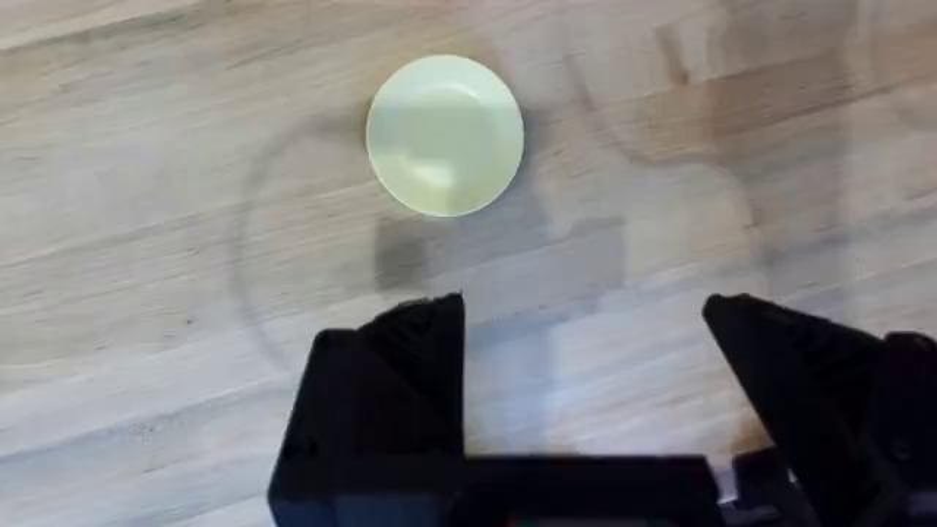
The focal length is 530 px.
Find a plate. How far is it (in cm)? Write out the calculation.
Position in the image: (444, 135)
Endpoints: (444, 54), (444, 217)
Size in the image = 217 - 54 = 163 px
True size ≈ 11.6 cm
Depth = focal length × true size / size in the image = 530 × 11.6 / 163 = 37.7 cm
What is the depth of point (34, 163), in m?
0.375
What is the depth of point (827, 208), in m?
0.434
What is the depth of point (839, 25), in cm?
40.9
